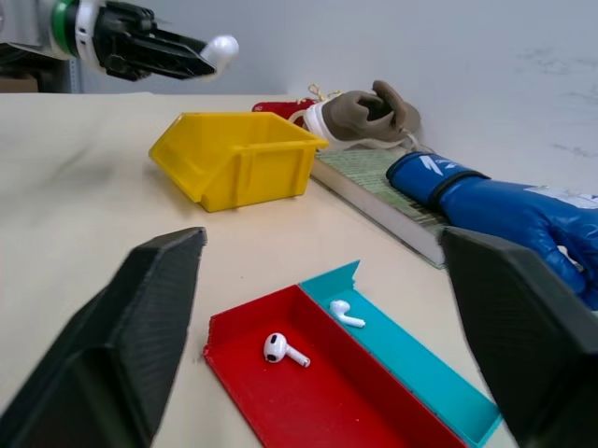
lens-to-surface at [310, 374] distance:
0.244m.
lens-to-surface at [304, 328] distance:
0.273m.
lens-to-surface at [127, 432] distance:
0.063m.
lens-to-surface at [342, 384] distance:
0.243m.
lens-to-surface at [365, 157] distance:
0.585m.
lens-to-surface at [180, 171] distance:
0.403m.
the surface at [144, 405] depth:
0.064m.
